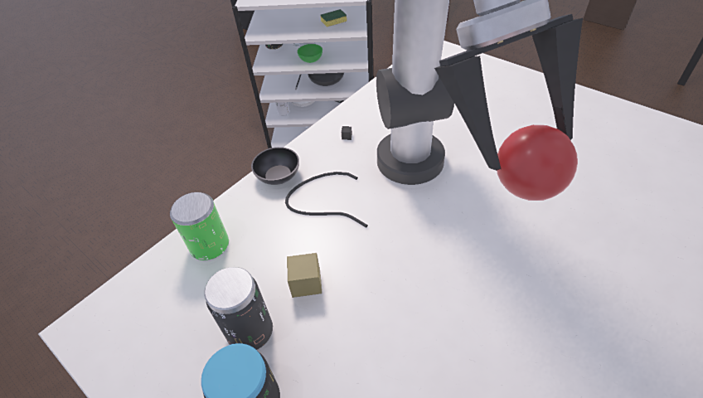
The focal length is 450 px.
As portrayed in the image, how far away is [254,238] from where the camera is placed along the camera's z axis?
0.852 meters

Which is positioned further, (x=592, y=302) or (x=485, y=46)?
(x=592, y=302)

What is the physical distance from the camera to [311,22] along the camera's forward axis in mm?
1998

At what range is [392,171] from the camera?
35.71 inches

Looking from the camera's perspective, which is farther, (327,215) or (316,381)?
(327,215)

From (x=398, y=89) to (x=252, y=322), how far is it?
45.0cm

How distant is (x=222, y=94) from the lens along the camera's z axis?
2.743m

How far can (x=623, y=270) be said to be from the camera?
0.761 meters

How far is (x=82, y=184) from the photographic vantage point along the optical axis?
2.278 m

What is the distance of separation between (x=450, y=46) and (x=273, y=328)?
0.932 m

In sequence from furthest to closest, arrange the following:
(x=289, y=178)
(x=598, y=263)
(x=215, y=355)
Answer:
(x=289, y=178), (x=598, y=263), (x=215, y=355)

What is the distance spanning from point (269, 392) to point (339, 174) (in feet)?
1.568

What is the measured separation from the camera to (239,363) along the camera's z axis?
58.2cm

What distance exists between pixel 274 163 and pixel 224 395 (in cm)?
52.8

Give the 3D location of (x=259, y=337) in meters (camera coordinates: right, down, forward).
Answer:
(-0.139, 0.207, 0.679)

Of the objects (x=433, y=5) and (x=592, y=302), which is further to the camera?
(x=592, y=302)

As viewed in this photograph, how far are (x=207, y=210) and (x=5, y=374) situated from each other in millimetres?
1467

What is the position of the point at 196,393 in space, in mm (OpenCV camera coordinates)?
(-227, 285, 665)

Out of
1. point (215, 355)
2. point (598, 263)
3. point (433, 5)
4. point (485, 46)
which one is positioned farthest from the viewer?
point (598, 263)

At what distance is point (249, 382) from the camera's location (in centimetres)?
56.5

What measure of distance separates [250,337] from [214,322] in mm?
105

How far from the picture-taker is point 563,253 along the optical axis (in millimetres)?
791

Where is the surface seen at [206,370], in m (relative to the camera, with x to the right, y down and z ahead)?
(-0.185, 0.219, 0.578)
